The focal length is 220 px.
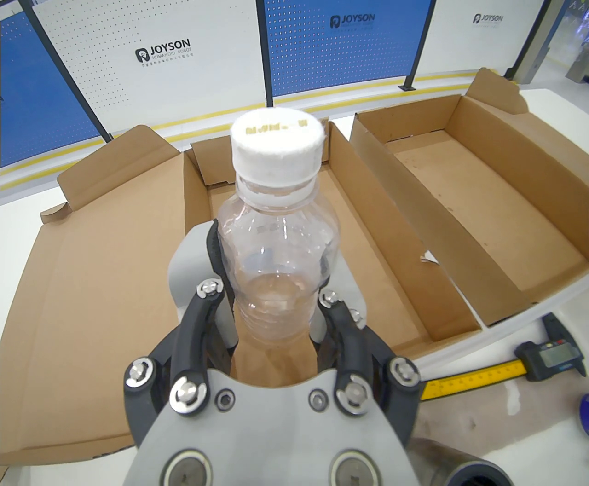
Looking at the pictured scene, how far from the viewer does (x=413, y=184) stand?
0.254 m

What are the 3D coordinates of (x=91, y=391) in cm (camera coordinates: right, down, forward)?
(-15.6, 12.2, 17.1)

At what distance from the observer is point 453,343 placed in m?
0.131

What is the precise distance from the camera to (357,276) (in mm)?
257

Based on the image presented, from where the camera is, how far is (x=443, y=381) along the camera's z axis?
0.189 metres

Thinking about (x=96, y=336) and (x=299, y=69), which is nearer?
(x=96, y=336)

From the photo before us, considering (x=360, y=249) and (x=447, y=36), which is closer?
(x=360, y=249)

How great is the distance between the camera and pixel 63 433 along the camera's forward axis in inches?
6.23

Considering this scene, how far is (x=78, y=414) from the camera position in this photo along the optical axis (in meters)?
0.164

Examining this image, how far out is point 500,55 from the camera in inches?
85.67

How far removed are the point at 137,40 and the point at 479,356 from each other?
7.571 ft

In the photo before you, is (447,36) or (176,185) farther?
(447,36)

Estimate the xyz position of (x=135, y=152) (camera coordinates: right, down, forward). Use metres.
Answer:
(-0.196, -0.128, 0.293)

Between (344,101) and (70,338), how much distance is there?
252.8cm

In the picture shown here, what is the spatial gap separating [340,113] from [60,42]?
217.9 centimetres

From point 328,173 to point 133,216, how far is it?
11.18 inches

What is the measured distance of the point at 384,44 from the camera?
1863 millimetres

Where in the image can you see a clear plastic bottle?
(276,249)
